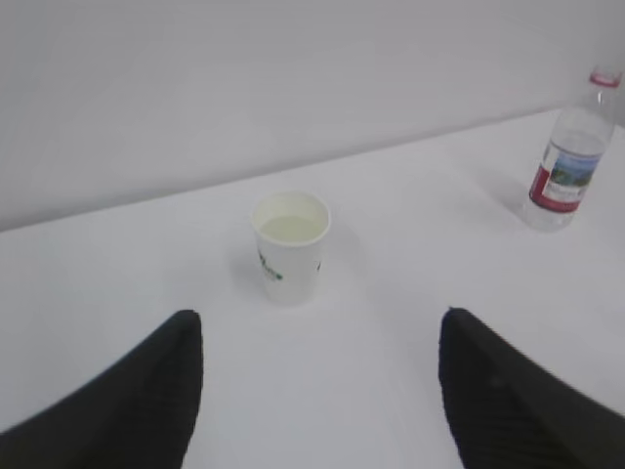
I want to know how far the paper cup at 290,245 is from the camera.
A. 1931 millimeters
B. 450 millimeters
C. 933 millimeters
B. 450 millimeters
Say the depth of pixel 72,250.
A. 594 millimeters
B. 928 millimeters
A. 594 millimeters
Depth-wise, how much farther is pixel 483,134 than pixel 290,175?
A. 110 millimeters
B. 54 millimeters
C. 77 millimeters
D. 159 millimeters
A. 110 millimeters
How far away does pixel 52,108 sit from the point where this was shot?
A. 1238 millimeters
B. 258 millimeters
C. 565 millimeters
C. 565 millimeters
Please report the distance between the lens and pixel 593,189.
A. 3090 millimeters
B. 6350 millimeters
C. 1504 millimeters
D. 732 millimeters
D. 732 millimeters
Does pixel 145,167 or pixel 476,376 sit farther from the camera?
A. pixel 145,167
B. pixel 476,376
A. pixel 145,167
